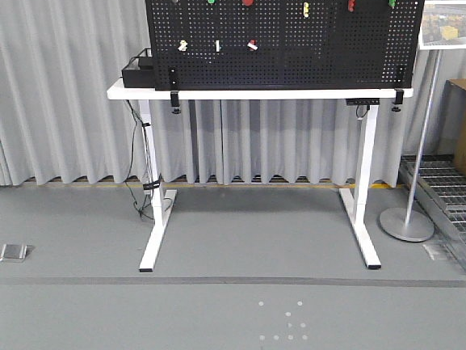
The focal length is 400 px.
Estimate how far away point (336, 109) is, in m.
2.27
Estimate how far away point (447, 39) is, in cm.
166.5
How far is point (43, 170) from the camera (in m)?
2.50
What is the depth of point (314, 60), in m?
1.48
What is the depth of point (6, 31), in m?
2.09
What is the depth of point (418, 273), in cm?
180.5
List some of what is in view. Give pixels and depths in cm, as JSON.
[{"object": "black perforated pegboard panel", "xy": [223, 26], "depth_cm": 141.9}, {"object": "silver sign stand", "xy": [454, 23], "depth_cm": 168.1}, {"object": "grey pleated curtain", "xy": [68, 29], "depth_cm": 214.1}, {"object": "yellow rotary knob", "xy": [305, 10], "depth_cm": 138.9}, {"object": "red rotary knob", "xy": [351, 2], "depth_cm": 138.7}, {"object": "black cable bundle", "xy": [140, 176], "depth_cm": 248.0}]
